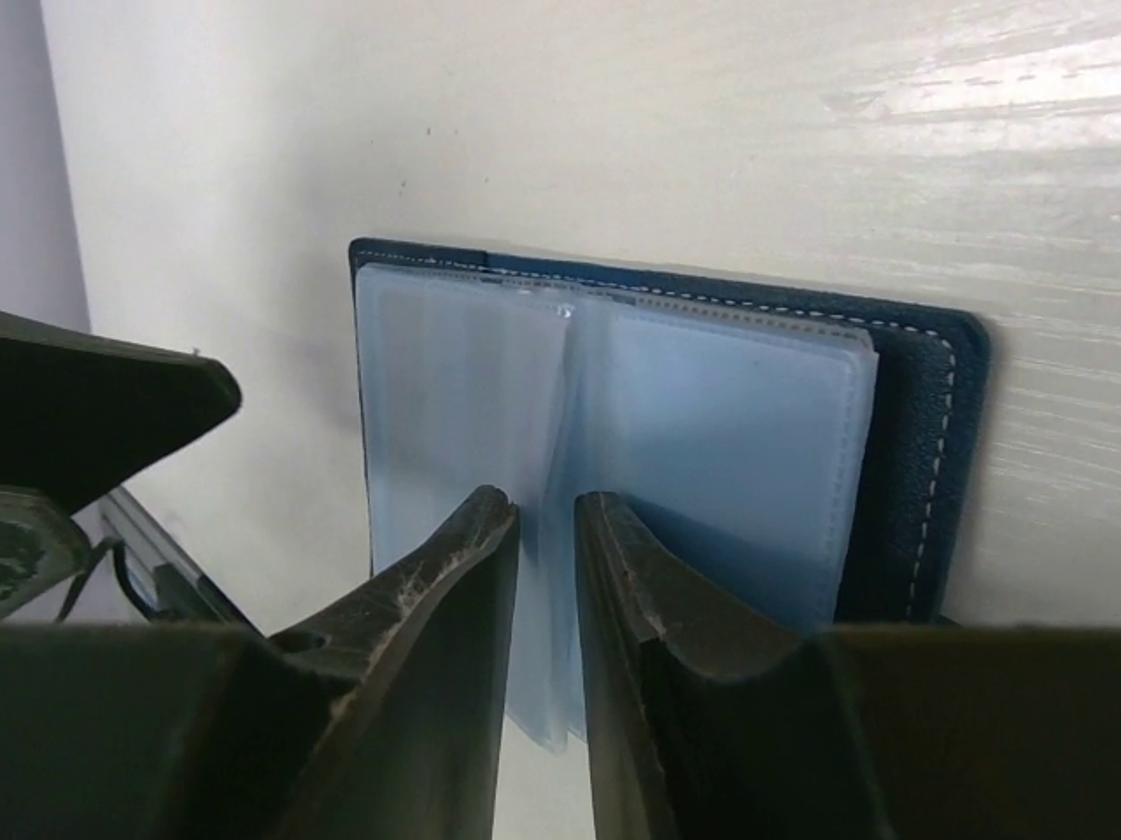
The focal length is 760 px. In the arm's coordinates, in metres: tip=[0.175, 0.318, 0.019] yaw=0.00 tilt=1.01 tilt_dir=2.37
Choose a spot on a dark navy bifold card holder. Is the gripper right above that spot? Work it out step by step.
Dark navy bifold card holder: at (929, 340)
Where the gripper would land: (567, 503)
Gap right in the image ≈ 0.065 m
Gap up in the image ≈ 0.039 m
Image right, in the arm's axes = (cos(yaw), sin(yaw)) = (cos(0.00), sin(0.00)) = (1.000, 0.000)
Image up, in the arm's axes = (-sin(yaw), cos(yaw)) = (0.000, 1.000)
Move = gap right · image right + gap up · image up = 0.065 · (1.000, 0.000) + 0.039 · (0.000, 1.000) = (0.065, 0.039) m
New position = tip + move = (0.175, 0.318) + (0.065, 0.039) = (0.240, 0.357) m
Distance to move = √(0.065² + 0.039²) = 0.076 m
Lined up (within 0.02 m)? 0.076 ≥ 0.02, so no
